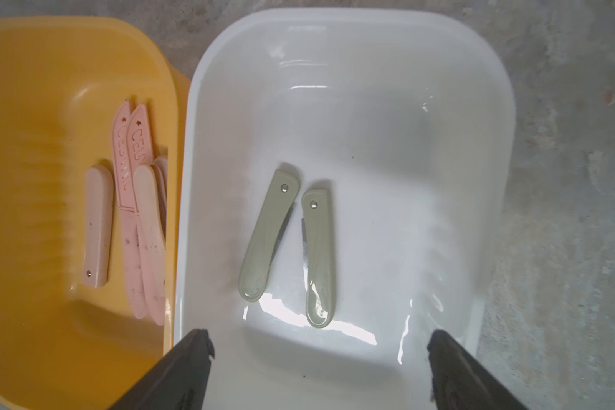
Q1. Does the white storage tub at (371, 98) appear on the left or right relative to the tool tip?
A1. My answer: right.

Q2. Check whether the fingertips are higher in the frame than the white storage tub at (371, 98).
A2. No.

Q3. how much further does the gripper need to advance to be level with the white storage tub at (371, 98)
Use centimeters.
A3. That'd be 13.5 cm.

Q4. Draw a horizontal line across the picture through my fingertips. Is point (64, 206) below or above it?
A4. Point (64, 206) appears above the fingertips in the picture.

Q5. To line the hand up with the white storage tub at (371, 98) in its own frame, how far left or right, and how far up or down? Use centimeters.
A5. The gripper should go 3.8 cm right and 6.0 cm up.

